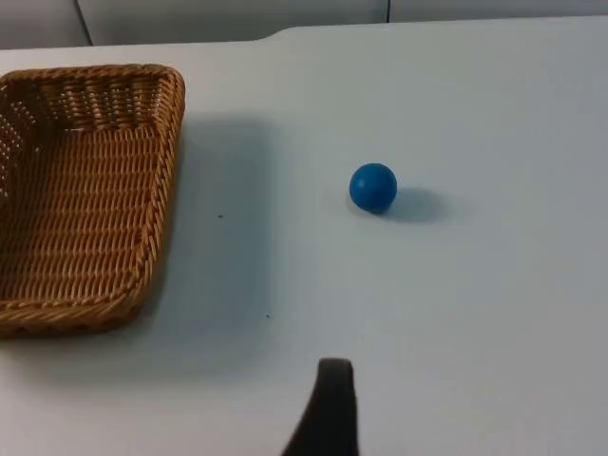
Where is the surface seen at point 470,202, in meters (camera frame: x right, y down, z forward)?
(0.155, -0.039, 0.537)

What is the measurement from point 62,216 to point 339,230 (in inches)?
10.03

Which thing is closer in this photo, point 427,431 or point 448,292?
point 427,431

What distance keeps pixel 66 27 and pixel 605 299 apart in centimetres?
74.1

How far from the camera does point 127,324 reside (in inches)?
18.34

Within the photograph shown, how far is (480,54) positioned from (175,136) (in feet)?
1.263

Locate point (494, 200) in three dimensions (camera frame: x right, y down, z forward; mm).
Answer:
(177, -40, 537)

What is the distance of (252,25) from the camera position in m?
0.794

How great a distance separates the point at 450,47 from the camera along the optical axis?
70.7cm

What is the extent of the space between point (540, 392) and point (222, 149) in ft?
1.227

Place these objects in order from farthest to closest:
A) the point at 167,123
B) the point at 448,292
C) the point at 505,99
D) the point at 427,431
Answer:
the point at 505,99, the point at 167,123, the point at 448,292, the point at 427,431

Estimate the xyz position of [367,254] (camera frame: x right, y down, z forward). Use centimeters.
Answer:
(5.6, 0.8, 50.3)

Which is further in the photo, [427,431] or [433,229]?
[433,229]

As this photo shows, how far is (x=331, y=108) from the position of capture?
639 millimetres

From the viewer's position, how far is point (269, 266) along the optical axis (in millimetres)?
498

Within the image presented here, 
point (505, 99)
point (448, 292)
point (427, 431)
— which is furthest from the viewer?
point (505, 99)

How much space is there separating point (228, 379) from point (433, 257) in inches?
7.90

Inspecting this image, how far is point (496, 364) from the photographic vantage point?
42.9cm

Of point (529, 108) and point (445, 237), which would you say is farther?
point (529, 108)

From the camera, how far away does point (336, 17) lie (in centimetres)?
78.4

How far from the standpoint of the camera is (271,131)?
0.618 metres

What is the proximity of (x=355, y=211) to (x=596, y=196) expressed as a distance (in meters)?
0.219

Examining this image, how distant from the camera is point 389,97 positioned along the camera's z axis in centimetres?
64.8
